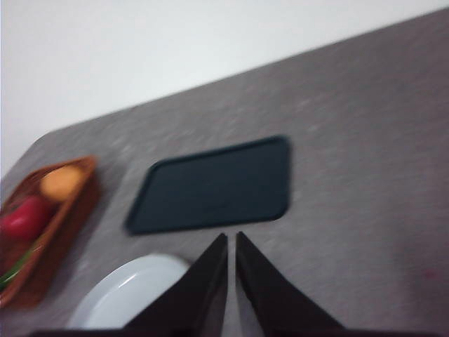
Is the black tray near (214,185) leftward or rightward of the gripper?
left
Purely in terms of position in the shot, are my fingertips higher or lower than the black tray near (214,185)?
lower
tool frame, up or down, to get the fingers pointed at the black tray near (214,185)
down
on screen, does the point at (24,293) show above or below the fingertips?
below
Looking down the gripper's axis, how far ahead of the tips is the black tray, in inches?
roughly 13.3in
